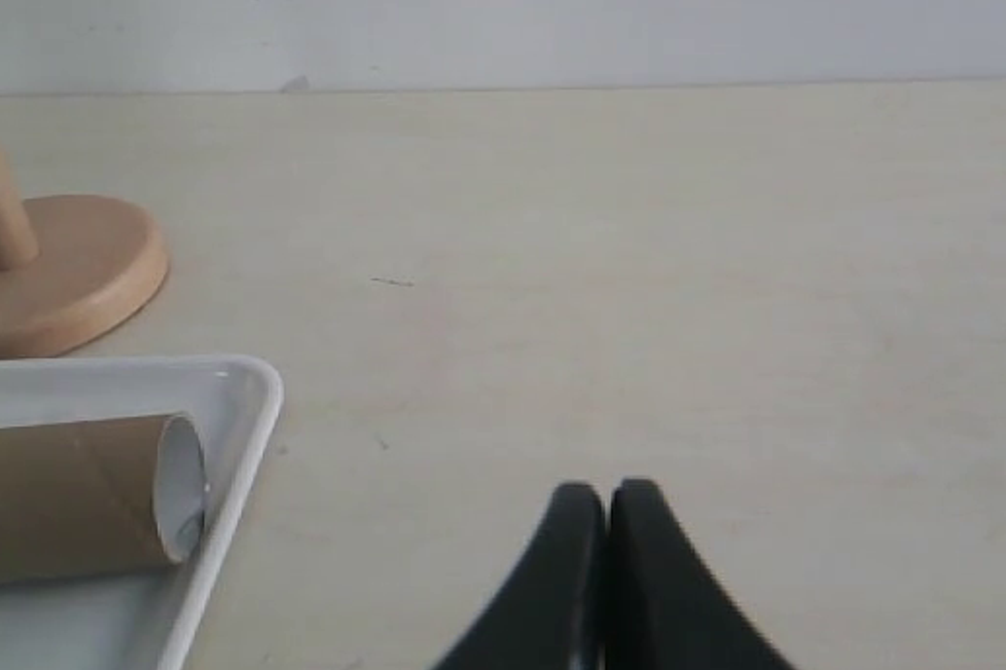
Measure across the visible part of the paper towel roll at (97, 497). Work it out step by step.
Real span ≈ 5.0 cm
Opposite edges: (91, 421), (104, 574)
Apparent span = sqrt((104 - 91)^2 + (574 - 421)^2) = 154 px
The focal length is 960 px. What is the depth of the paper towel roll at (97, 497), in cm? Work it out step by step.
Distance from the camera = focal length * real span / apparent span = 960 * 5.0 / 154 = 31.2 cm
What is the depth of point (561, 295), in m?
0.470
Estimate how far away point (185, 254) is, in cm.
50.7
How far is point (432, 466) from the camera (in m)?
0.376
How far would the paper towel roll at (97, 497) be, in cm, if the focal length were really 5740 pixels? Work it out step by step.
Distance from the camera = focal length * real span / apparent span = 5740 * 5.0 / 154 = 186.4 cm
